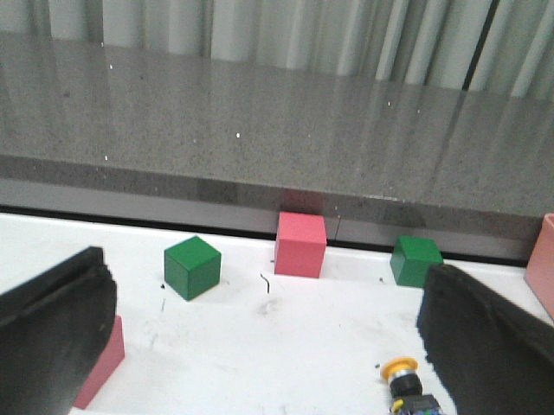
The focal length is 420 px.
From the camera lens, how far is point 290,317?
49.0 centimetres

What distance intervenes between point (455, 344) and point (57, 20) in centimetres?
122.6

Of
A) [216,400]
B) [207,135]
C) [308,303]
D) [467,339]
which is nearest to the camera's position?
[467,339]

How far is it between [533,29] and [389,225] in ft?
2.667

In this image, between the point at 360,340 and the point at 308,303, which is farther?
the point at 308,303

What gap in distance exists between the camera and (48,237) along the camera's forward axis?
0.558m

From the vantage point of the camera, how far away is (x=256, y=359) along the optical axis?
0.436 meters

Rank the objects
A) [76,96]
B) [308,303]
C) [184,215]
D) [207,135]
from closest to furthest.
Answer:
1. [308,303]
2. [184,215]
3. [207,135]
4. [76,96]

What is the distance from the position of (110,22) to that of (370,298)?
0.938 metres

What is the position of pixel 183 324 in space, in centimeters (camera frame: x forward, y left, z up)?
(46.2, 10.2, -14.8)

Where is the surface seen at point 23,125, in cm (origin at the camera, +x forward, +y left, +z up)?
(62.3, 36.9, 9.1)

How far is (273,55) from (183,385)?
90.3cm

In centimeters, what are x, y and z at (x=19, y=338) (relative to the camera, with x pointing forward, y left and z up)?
(6.7, 4.0, -2.4)

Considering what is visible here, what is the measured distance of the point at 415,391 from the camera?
0.397m

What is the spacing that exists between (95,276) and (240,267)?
1.551 ft

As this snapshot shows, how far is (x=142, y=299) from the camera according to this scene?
1.597ft

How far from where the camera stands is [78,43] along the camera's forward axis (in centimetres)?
106.6

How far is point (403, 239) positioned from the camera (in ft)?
1.846

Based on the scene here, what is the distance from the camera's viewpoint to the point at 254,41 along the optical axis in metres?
1.118

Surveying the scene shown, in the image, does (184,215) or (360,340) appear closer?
(360,340)

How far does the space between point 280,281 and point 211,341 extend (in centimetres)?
12.3

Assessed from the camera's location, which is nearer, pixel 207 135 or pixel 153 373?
pixel 153 373

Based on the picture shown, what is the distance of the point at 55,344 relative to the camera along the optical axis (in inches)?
3.02
